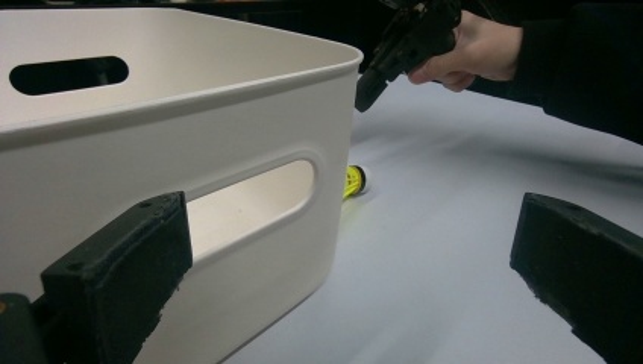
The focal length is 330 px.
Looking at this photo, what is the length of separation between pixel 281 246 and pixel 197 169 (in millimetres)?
66

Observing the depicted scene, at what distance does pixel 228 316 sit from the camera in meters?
0.155

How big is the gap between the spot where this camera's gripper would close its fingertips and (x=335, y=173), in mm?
61

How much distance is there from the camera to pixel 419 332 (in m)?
0.192

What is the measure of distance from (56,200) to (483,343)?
0.691 ft

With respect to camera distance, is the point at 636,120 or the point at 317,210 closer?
the point at 317,210

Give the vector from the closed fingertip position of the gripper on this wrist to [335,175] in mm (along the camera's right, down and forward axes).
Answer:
(-2, -10, 60)

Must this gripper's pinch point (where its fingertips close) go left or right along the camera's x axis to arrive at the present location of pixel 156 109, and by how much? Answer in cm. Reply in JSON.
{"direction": "left", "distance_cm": 5.8}

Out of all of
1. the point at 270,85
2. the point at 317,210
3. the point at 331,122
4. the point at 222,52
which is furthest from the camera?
the point at 222,52

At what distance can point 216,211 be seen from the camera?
279mm

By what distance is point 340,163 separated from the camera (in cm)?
17.1

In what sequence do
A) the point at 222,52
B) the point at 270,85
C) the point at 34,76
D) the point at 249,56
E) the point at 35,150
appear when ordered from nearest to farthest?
the point at 35,150 → the point at 270,85 → the point at 249,56 → the point at 222,52 → the point at 34,76

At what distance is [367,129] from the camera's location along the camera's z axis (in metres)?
0.454

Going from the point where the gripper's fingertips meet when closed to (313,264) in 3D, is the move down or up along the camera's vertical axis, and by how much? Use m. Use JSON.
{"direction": "down", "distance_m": 0.043}

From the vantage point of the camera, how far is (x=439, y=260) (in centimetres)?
24.3

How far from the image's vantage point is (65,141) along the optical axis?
82mm

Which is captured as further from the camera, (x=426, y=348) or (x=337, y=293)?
(x=337, y=293)

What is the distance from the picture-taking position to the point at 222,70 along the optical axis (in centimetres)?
25.0

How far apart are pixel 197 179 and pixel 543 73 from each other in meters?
0.358

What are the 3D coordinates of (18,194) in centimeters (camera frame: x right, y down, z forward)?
(-7.5, 0.3, 8.1)

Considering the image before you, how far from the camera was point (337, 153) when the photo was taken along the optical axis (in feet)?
0.545

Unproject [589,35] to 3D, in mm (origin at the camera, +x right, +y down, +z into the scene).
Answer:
(249, -135, 301)

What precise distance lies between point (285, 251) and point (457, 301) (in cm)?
12.3

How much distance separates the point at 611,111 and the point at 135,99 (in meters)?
0.460

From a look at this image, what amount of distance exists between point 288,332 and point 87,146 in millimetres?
148

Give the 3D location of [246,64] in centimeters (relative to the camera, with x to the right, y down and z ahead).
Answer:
(-5.1, -8.1, 22.8)

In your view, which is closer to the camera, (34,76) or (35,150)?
(35,150)
